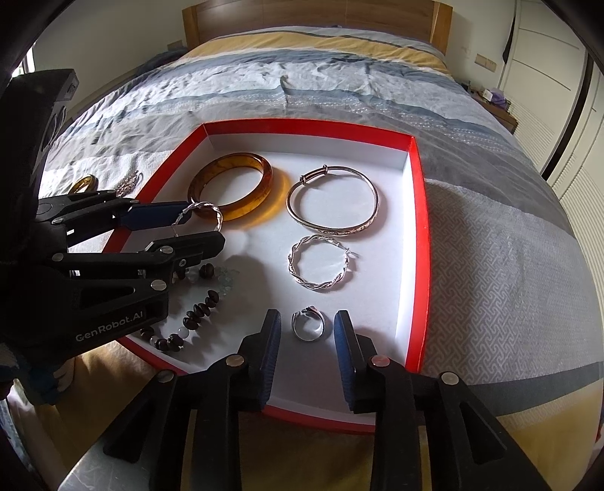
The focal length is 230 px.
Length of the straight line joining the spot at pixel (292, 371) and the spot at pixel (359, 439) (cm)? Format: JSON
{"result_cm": 5.3}
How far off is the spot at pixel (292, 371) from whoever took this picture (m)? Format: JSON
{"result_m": 0.115}
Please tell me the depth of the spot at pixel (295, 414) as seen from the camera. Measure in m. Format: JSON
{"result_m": 0.080}
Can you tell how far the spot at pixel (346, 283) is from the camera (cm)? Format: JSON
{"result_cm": 14.1}
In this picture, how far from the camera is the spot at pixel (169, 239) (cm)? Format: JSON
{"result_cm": 11.3}
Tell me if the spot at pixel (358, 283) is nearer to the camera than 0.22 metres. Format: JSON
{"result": true}
